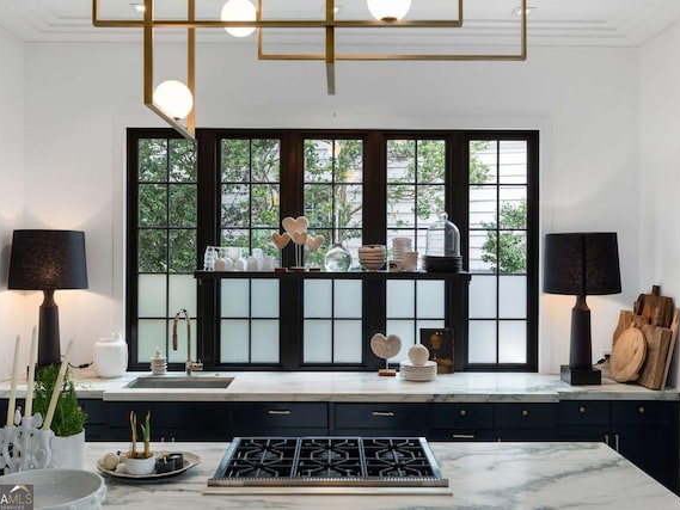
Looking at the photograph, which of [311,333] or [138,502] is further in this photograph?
[311,333]

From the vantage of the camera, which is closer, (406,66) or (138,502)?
(138,502)

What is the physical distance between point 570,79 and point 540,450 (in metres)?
2.50

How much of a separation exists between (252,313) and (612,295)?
84.3 inches

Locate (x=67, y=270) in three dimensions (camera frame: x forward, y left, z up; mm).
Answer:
(3948, 1486, -85)

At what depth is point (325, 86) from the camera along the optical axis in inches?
168

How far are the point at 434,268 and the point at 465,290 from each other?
0.59m

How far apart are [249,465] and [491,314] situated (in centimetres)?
240

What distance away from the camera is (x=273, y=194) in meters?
4.36

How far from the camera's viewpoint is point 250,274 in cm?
386

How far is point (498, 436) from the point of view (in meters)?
3.74

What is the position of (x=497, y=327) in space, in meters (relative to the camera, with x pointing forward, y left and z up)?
(4.39, -0.96, -0.44)

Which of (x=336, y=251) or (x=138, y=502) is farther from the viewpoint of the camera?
(x=336, y=251)

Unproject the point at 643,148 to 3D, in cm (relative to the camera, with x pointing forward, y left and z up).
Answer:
(423, -177, 62)

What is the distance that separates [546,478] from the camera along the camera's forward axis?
7.46 feet

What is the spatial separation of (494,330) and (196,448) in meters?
2.31

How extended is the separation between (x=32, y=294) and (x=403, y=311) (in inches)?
86.2

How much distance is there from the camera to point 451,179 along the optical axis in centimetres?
434

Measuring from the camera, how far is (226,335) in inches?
173

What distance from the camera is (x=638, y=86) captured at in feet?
14.0

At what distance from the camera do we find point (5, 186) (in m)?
4.02
